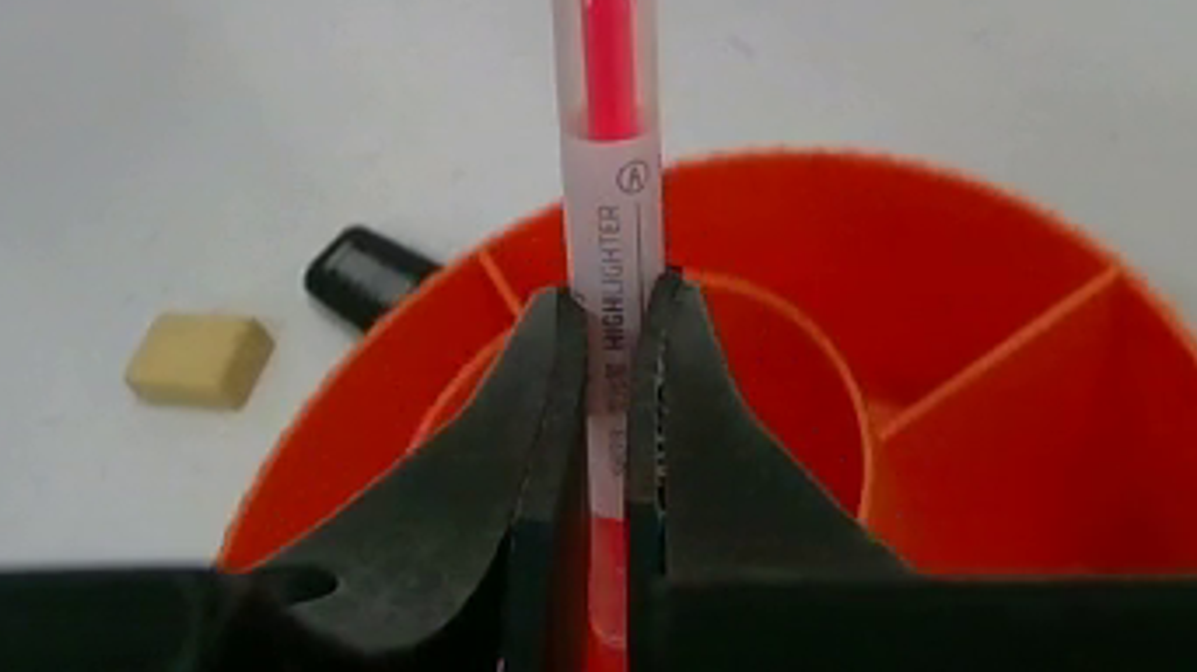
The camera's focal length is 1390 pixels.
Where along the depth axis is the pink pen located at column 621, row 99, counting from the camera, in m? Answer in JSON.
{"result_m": 0.131}
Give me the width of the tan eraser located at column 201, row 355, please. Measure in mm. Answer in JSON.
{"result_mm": 24}
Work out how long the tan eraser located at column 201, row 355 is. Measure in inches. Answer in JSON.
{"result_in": 1.4}
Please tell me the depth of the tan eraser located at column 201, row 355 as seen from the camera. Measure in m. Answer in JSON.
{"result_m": 0.355}
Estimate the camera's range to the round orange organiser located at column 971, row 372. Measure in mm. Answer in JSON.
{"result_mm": 184}
